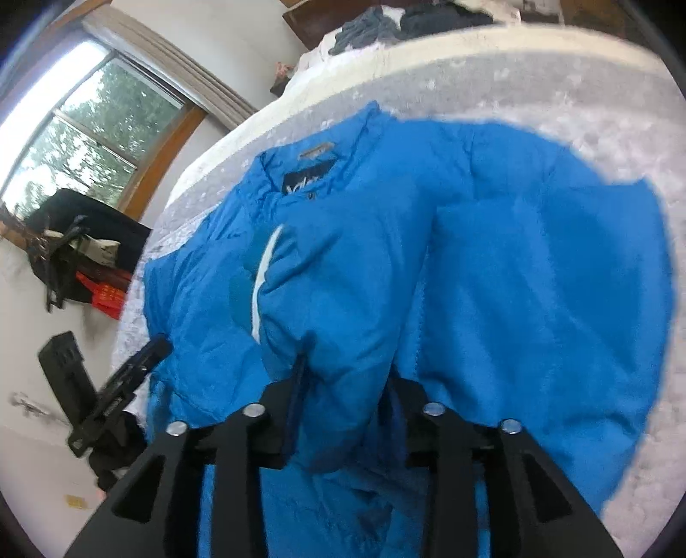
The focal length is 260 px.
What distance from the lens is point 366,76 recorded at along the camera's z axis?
287 millimetres

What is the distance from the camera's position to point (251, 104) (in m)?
1.630

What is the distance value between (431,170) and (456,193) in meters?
0.026

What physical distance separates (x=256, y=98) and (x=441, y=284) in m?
2.602

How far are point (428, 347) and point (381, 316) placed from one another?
0.092ft

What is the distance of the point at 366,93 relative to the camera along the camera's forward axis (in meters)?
0.261

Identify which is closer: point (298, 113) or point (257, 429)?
point (257, 429)

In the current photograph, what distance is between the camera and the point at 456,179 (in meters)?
0.141

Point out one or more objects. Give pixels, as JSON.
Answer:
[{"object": "rack", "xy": [73, 241]}]

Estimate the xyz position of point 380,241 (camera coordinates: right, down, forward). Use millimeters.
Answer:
(15, -20, 106)

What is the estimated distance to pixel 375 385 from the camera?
0.095 meters

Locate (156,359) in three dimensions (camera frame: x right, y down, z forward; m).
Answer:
(-0.174, 0.064, 0.195)

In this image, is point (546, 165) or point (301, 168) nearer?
point (546, 165)

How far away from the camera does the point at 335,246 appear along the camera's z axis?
0.363 ft

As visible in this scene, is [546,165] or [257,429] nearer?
[257,429]

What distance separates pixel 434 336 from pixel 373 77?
0.360 metres

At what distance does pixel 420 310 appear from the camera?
0.372 ft

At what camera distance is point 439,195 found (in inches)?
5.72
